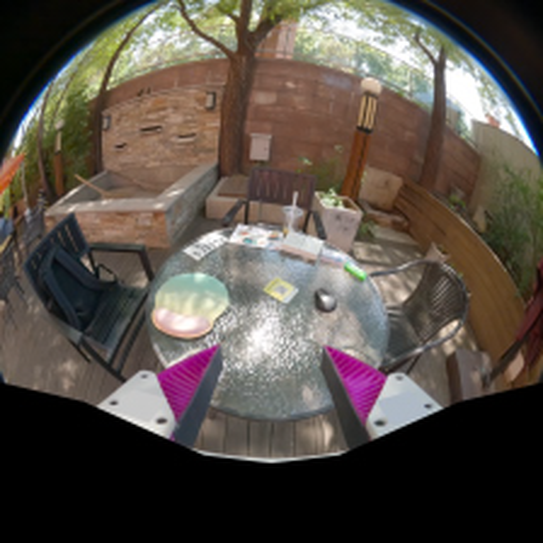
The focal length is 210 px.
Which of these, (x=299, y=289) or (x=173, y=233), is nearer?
(x=299, y=289)

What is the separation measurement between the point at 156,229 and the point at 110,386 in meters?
1.47

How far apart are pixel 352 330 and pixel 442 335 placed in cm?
152.5

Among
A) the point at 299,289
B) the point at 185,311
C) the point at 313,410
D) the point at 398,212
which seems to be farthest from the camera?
the point at 398,212

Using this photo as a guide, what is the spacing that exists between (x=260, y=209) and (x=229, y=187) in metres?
0.62

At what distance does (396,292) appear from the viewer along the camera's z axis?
6.135 feet

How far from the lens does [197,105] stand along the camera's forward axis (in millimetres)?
2369

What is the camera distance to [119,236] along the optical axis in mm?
1830

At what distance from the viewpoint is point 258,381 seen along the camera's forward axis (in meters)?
0.43

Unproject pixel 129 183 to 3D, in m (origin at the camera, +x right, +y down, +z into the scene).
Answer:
(-2.734, -1.687, 3.123)

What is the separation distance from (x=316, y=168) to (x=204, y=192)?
1918 mm

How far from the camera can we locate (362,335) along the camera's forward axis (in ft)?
1.86

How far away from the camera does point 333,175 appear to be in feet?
10.59

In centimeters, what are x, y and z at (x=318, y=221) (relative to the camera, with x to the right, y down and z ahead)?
(30.0, -31.3, 131.2)

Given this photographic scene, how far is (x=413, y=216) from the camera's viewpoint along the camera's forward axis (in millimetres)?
2857

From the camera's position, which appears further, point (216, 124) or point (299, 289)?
point (216, 124)

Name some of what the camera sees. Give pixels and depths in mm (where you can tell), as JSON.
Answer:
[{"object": "round glass table", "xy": [255, 340]}, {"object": "brick wall", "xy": [195, 127], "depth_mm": 2626}, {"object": "round pale green mat", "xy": [190, 301], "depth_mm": 581}, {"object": "stone counter", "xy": [122, 207], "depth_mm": 1626}, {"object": "wooden fence", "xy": [473, 243]}]

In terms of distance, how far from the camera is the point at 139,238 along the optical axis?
73.12 inches
